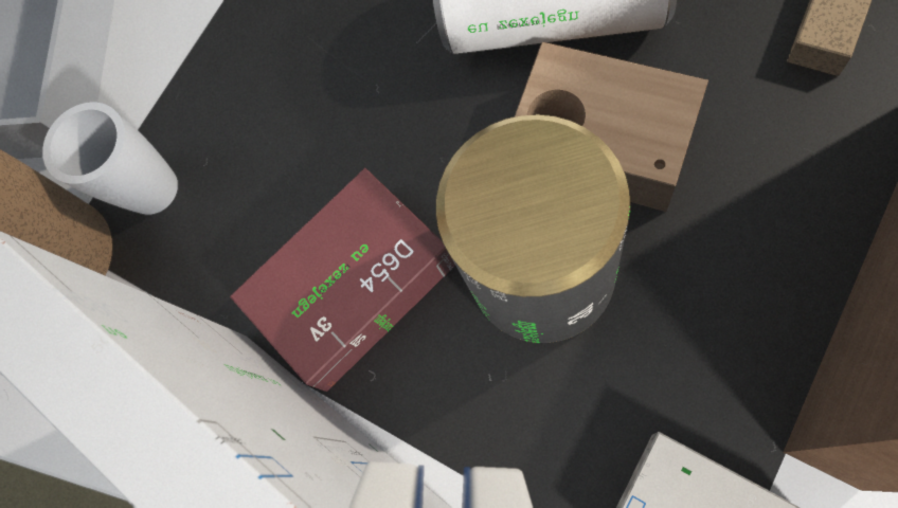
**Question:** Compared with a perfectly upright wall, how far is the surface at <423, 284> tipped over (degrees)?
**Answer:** 0

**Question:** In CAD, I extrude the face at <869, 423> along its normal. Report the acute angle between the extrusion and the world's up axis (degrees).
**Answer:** 90

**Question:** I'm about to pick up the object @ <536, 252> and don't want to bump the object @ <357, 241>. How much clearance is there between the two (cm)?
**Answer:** 0.8

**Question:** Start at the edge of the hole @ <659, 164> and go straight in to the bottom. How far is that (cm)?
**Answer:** 0.5

